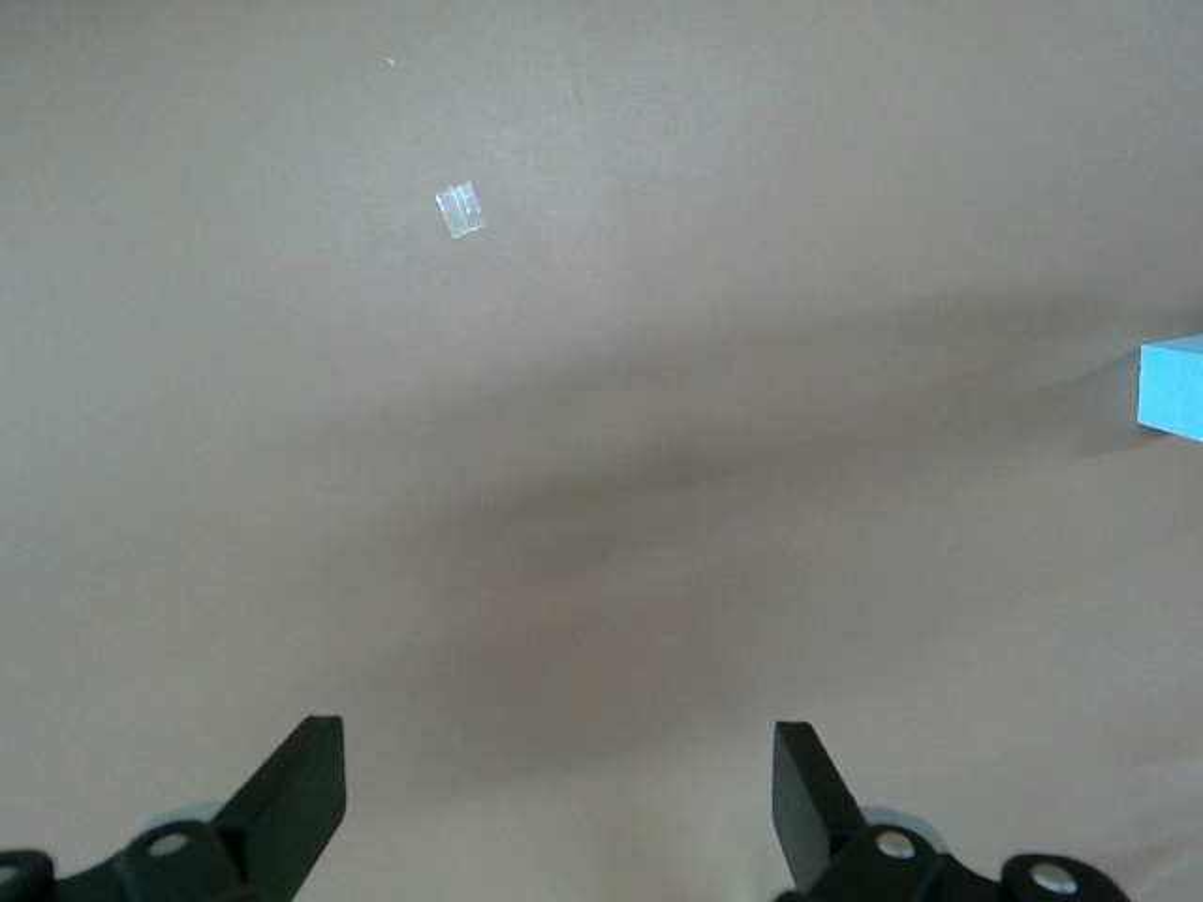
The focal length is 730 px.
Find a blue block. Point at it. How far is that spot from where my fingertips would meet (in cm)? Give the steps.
Where the fingertips would meet: at (561, 734), depth ~ 16.4 cm
Blue block: at (1171, 391), depth ~ 51.2 cm
Ahead = object depth - fingertip depth = 51.2 - 16.4 = 34.8 cm
Right of the fingertips ~ 41.1 cm
Down from the fingertips ~ -11.0 cm
Total distance = sqrt(ahead**2 + right**2 + down**2) = sqrt(34.8**2 + 41.1**2 + (-11.0)**2) = 55.0 cm
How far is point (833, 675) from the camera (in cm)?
58.4
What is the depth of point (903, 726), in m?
0.604
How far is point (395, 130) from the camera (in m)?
0.444
